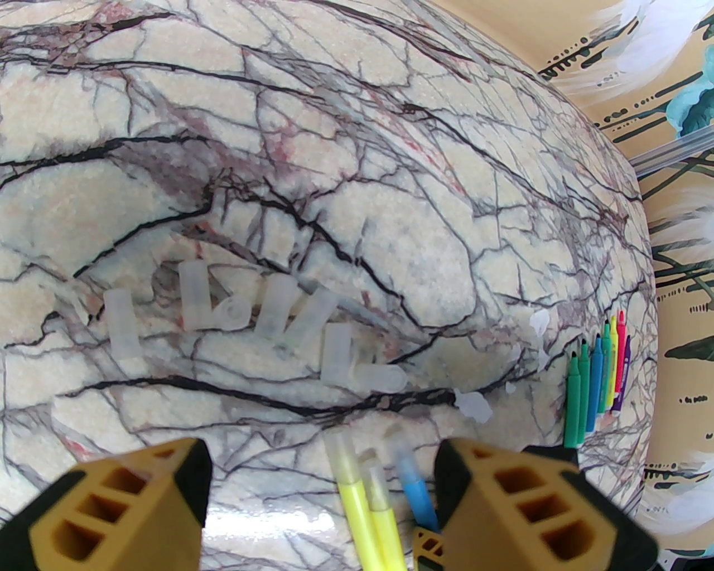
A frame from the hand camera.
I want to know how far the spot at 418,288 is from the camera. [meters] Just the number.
0.250
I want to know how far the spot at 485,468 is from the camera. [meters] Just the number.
0.068
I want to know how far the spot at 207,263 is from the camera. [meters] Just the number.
0.197
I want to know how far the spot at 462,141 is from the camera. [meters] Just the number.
0.300
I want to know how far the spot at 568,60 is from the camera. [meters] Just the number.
0.406
